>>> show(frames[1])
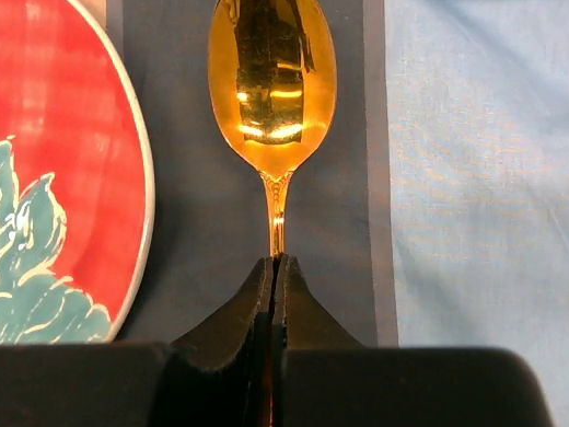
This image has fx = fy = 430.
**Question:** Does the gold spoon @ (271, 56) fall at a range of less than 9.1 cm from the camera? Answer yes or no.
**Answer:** no

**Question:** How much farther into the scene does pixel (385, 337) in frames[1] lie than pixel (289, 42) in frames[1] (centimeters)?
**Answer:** about 2.9 cm

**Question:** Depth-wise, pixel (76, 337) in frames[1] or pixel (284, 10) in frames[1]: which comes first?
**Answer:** pixel (284, 10) in frames[1]

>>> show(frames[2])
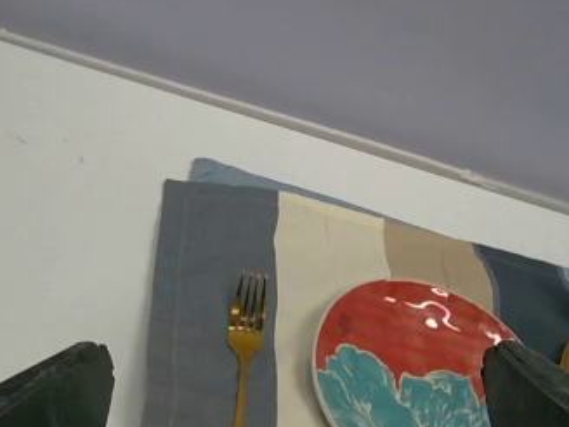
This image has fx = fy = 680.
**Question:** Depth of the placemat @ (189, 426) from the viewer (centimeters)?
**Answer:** about 44.3 cm

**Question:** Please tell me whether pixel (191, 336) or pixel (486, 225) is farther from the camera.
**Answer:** pixel (486, 225)

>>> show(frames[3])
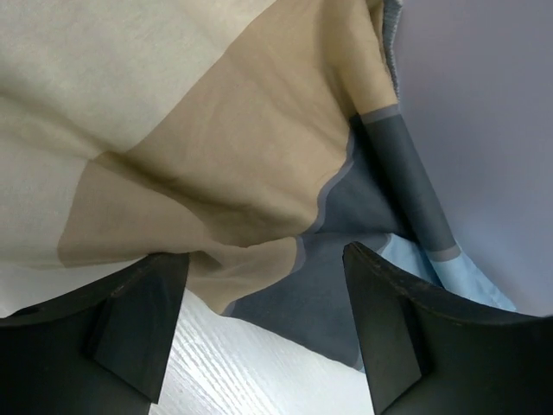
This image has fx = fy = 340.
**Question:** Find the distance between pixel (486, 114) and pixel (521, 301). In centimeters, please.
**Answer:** about 17.4 cm

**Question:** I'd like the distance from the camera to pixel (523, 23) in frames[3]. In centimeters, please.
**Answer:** about 17.5 cm

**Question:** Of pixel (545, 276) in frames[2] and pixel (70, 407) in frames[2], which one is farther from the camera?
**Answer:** pixel (545, 276) in frames[2]

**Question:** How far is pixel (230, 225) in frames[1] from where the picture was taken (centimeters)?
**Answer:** about 17.4 cm

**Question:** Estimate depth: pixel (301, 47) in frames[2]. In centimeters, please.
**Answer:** about 70.8 cm

